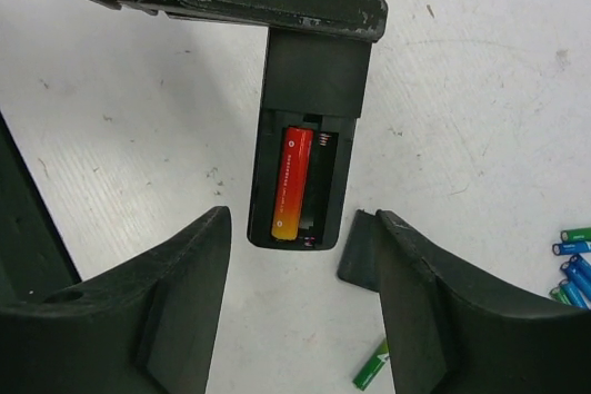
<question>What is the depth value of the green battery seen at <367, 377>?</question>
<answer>326 mm</answer>
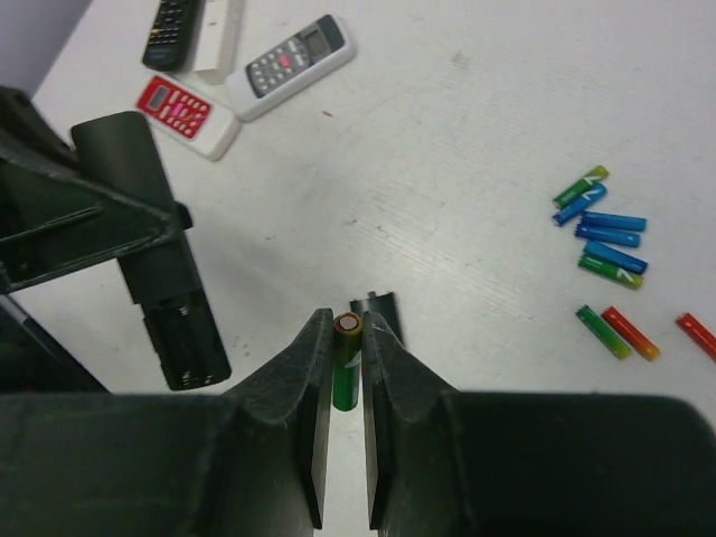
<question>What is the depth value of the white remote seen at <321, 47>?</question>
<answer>420 mm</answer>
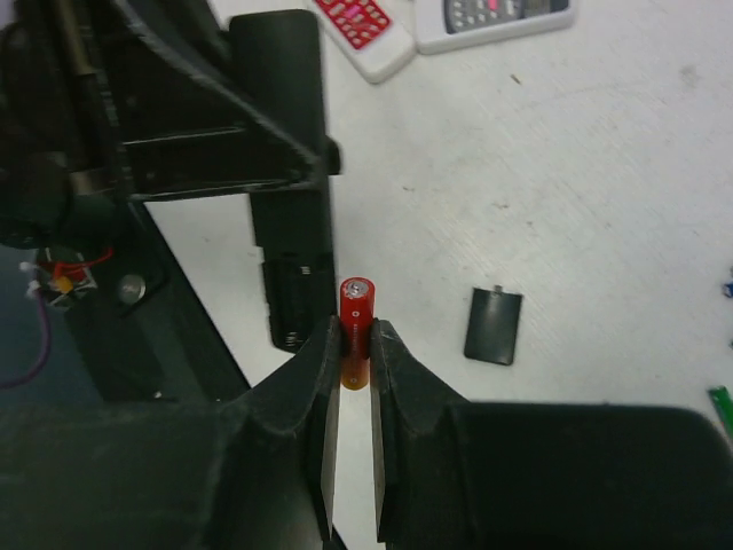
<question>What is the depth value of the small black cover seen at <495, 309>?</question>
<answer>352 mm</answer>
